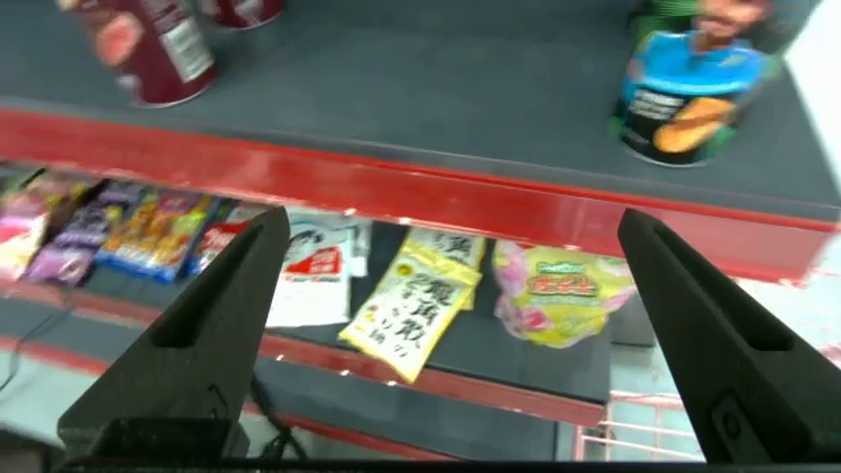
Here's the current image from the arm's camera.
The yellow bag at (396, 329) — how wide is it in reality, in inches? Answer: roughly 5.0 inches
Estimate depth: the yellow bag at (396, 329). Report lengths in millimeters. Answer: roughly 639 millimeters
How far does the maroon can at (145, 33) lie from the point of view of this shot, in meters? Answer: roughly 0.270 meters
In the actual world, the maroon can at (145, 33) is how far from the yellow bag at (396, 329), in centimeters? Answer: roughly 47.6 centimeters
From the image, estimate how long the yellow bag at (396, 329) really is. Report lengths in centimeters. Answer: roughly 18.8 centimeters
